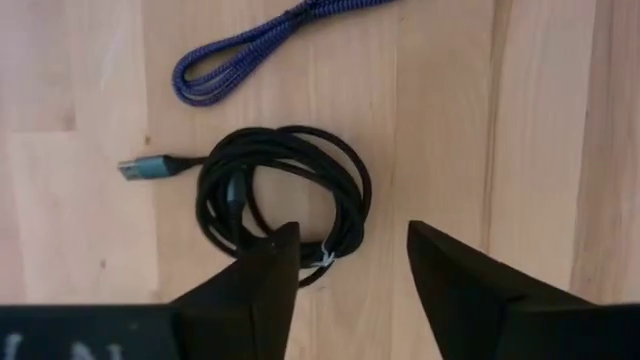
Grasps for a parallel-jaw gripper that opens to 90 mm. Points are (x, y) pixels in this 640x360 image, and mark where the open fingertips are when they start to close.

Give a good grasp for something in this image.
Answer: [[265, 264], [304, 100]]

